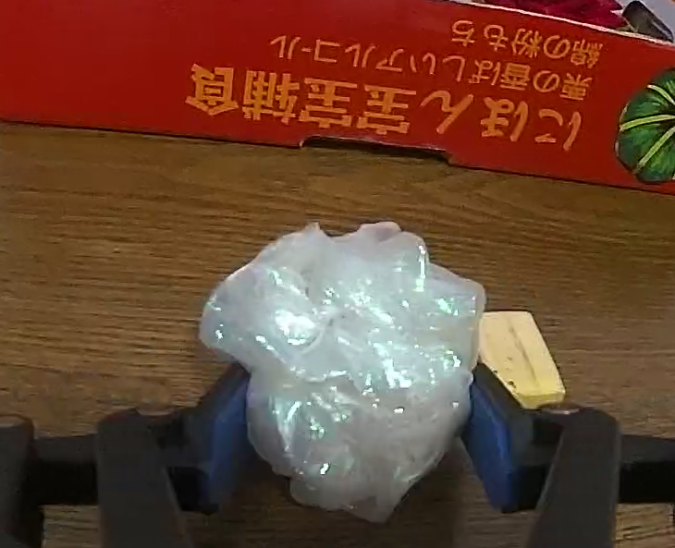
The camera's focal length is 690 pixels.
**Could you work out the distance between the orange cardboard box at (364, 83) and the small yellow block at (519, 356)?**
Around 118 millimeters.

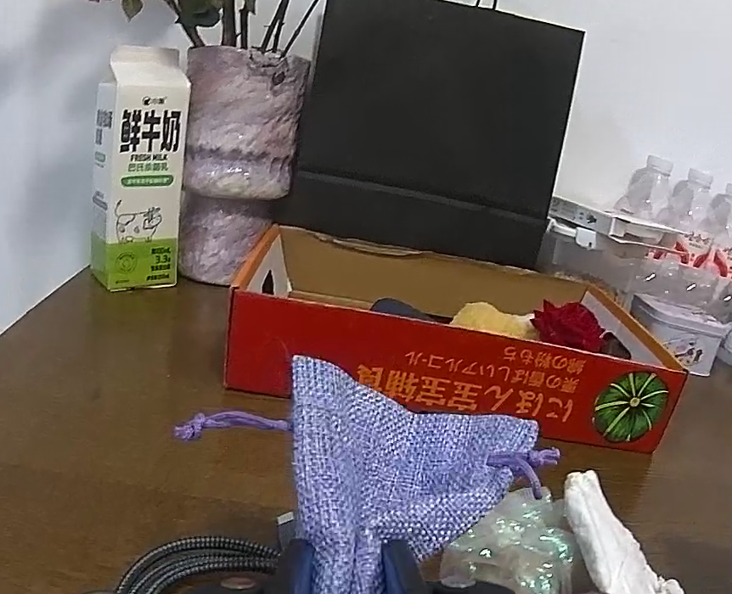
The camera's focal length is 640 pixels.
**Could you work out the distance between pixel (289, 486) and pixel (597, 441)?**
Around 233 millimeters.

